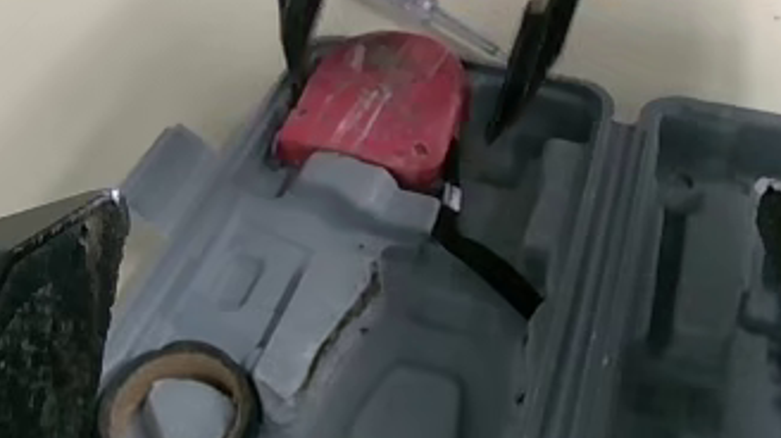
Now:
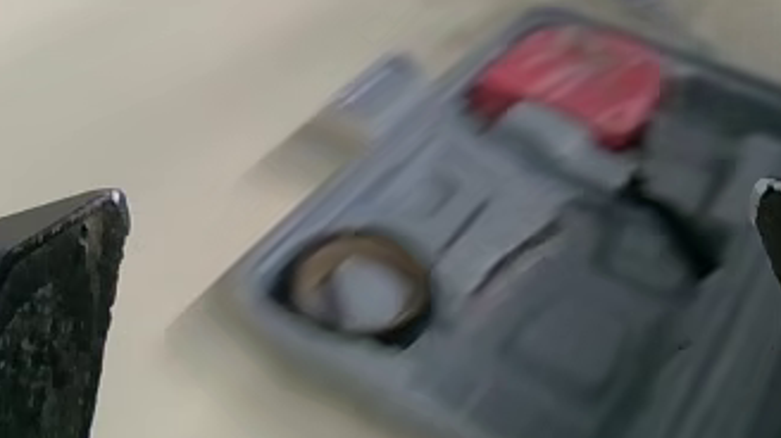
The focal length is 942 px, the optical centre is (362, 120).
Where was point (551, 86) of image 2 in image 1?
[347, 128]
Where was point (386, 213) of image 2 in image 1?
[193, 316]
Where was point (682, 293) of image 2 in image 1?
[509, 340]
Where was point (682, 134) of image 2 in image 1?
[483, 155]
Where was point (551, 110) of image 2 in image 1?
[351, 155]
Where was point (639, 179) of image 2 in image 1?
[450, 216]
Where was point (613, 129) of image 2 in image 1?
[418, 164]
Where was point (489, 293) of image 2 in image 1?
[317, 384]
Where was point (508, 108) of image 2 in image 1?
[305, 161]
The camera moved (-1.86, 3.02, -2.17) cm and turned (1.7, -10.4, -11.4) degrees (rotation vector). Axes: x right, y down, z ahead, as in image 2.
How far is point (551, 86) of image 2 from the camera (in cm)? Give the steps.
Same point in image 1: (347, 128)
Lens distortion: small
With the camera's turn undone = (347, 128) rotated by (-1.7, 10.4, 11.4) degrees = (514, 170)
Disparity in y = 170 − 86 = 84 px
Pixels from centre = 170 − 120 = 50 px
Depth = (focal length × move down − pixels from centre × move ahead) ÷ disparity = (942 × 3.02 − 50 × (-2.17)) ÷ 84 = (2844.84 − (-108.5)) ÷ 84 = 2953.34 ÷ 84 = 35.2 cm
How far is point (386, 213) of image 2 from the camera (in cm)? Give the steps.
Same point in image 1: (193, 316)
Lens distortion: small
With the camera's turn undone = (193, 316) rotated by (-1.7, 10.4, 11.4) degrees = (327, 321)
Disparity in y = 321 − 213 = 108 px
Pixels from centre = 321 − 120 = 201 px
Depth = (focal length × move down − pixels from centre × move ahead) ÷ disparity = (942 × 3.02 − 201 × (-2.17)) ÷ 108 = (2844.84 − (-436.17)) ÷ 108 = 3281.01 ÷ 108 = 30.4 cm
